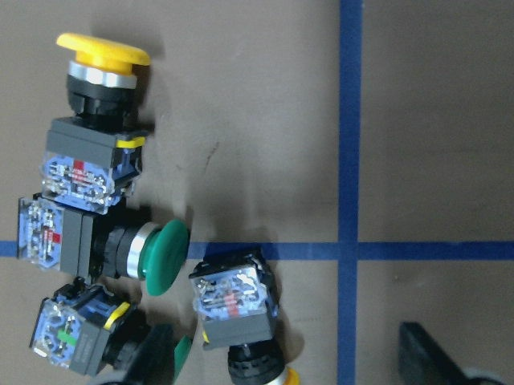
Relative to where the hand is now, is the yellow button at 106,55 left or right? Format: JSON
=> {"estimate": "left"}
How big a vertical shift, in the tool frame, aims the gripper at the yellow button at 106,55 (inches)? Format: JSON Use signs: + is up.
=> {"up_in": 4.6}
